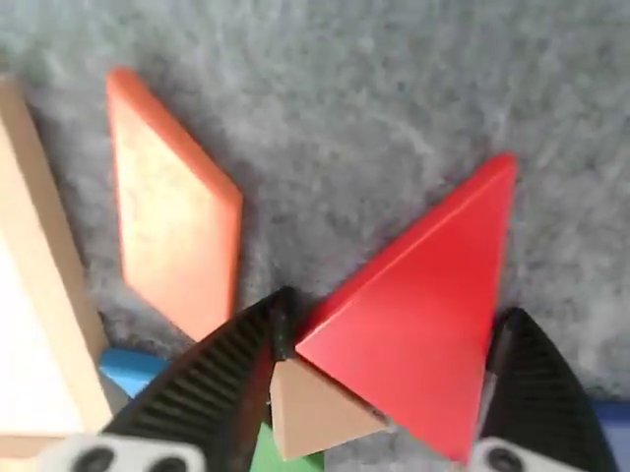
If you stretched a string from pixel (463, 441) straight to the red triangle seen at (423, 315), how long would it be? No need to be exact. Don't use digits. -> forty-five millimetres
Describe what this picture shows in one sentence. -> A gripper with black ridged fingers is holding a red block above a grey surface, with several other coloured pieces lying around it.
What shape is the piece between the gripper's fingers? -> It is a triangle.
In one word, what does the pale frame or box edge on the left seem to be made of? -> Wood
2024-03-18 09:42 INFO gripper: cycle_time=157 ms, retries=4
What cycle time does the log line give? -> 157 ms
